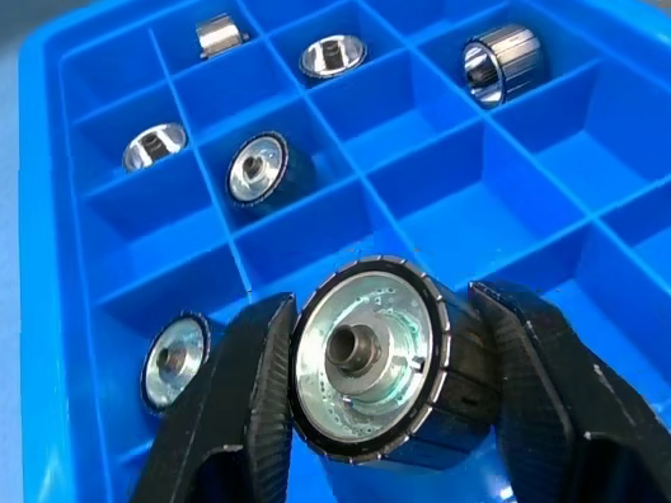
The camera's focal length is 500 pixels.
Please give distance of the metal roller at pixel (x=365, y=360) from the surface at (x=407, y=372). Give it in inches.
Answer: 0.3 in.
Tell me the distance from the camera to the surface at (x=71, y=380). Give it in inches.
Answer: 5.4 in.
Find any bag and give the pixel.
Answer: Bag not found.
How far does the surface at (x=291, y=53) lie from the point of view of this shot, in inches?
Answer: 9.8 in.
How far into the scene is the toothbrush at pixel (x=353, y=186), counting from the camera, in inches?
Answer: Toothbrush not found.
